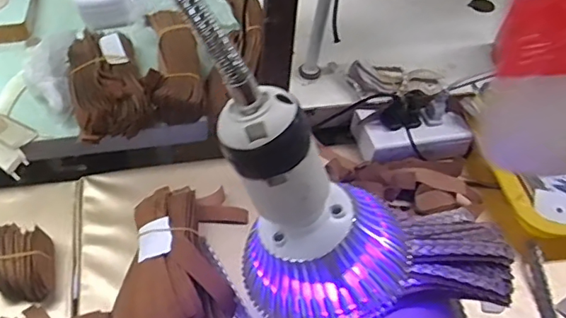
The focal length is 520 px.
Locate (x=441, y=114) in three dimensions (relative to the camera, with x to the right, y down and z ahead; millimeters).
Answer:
(178, -52, 629)

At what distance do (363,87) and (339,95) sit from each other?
3.1 cm

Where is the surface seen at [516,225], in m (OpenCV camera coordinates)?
(0.239, 0.069, 0.584)

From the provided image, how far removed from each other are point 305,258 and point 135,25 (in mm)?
541

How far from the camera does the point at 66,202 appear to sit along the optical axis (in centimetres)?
57.1

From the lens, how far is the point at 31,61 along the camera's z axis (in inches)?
23.39

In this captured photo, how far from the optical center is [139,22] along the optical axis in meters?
0.692

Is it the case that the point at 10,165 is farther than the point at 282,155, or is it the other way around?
the point at 10,165

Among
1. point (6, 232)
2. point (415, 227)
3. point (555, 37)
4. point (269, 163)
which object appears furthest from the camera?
point (6, 232)

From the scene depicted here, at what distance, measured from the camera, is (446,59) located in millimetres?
703

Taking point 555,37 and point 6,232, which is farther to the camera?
point 6,232

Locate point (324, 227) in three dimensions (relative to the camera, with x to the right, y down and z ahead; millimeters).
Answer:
(18, 33, 254)

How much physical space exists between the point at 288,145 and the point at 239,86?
3.3 centimetres

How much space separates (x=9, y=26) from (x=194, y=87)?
30.0 cm

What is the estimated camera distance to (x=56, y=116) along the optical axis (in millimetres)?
599

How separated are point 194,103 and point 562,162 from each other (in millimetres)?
372

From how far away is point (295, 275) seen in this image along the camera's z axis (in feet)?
0.830

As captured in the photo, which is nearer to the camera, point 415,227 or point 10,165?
point 415,227

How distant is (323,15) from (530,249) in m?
0.339

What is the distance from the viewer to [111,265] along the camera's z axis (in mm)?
525

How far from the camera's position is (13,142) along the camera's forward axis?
57.8 cm

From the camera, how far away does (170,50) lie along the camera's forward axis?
63.3 cm

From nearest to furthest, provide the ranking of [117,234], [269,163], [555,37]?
[269,163], [555,37], [117,234]
